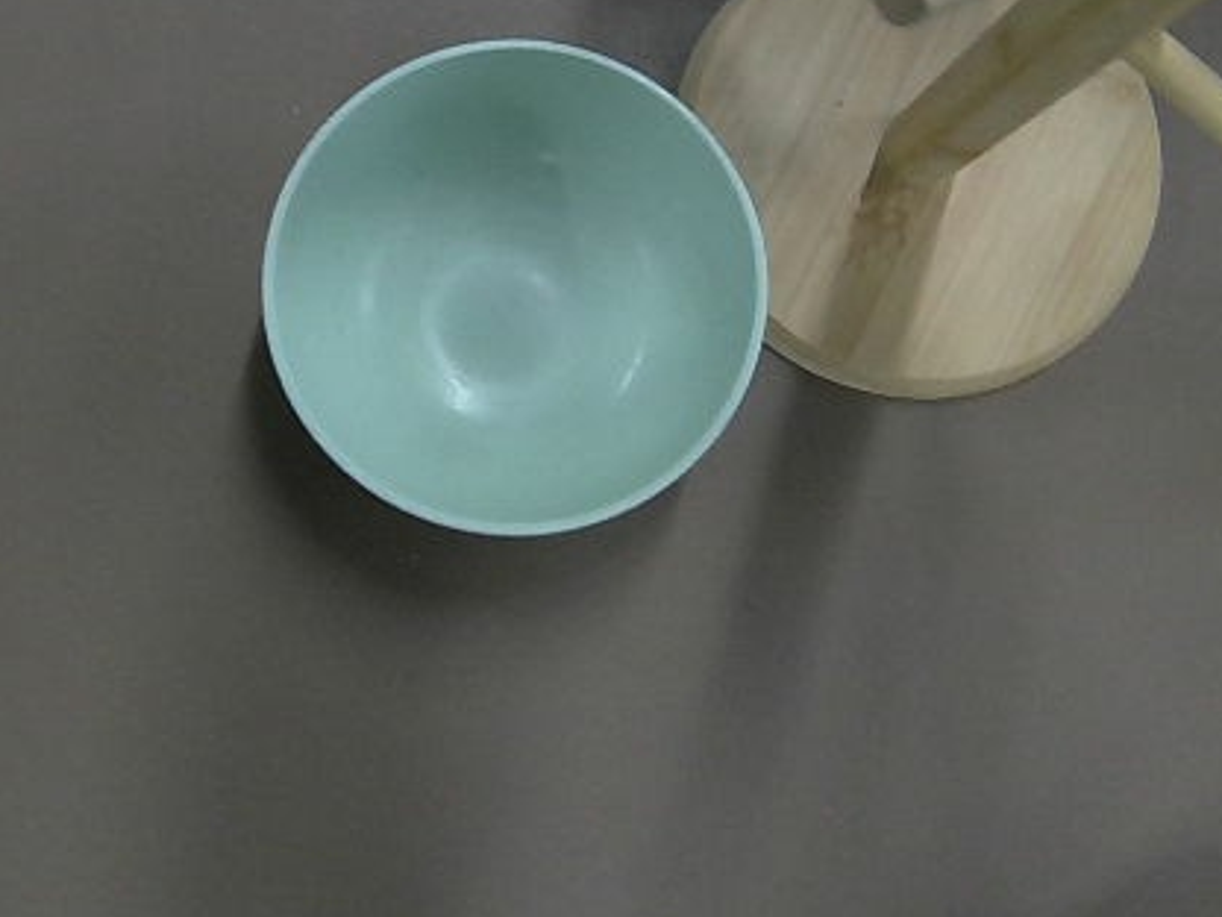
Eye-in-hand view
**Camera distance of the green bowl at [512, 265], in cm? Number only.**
41.2

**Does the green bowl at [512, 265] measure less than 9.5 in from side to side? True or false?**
True.

